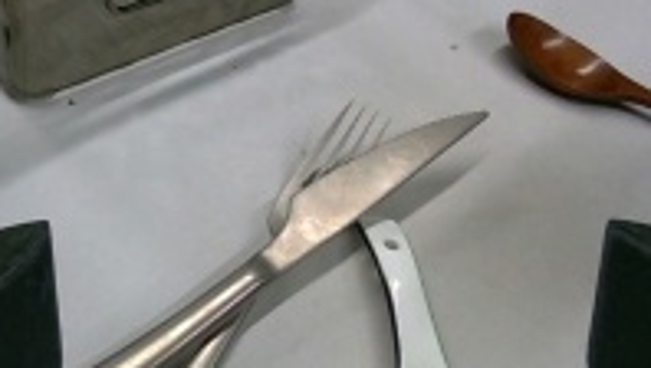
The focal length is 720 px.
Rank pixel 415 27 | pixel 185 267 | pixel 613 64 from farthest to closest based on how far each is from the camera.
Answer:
1. pixel 613 64
2. pixel 415 27
3. pixel 185 267

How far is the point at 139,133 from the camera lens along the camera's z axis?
26.4 cm

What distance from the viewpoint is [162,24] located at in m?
0.278

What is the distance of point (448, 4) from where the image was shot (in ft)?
1.269

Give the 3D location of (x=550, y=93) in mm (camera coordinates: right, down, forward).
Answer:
(110, -44, 365)

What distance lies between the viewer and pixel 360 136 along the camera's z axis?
0.302m

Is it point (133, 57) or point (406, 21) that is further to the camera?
point (406, 21)

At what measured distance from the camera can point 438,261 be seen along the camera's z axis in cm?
27.1

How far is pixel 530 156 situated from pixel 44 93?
0.209 meters

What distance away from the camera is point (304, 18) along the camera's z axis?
0.341m

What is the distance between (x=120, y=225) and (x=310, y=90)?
111 mm

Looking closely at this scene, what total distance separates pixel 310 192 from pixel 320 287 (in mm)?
33

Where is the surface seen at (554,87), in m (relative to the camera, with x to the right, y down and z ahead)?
(0.113, -0.048, 0.368)

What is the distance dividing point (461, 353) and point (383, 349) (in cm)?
2.9

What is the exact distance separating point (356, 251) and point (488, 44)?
0.165 metres

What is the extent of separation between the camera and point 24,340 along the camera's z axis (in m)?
0.082

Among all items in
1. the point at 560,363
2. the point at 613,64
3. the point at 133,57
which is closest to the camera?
the point at 560,363

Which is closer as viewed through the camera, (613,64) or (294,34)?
(294,34)

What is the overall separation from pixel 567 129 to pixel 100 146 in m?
0.218

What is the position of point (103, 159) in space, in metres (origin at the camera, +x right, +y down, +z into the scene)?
(-0.080, -0.009, 0.251)

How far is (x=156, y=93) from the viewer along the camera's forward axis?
0.918 feet

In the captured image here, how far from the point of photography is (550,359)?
0.846 ft

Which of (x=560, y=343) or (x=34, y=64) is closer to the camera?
(x=34, y=64)
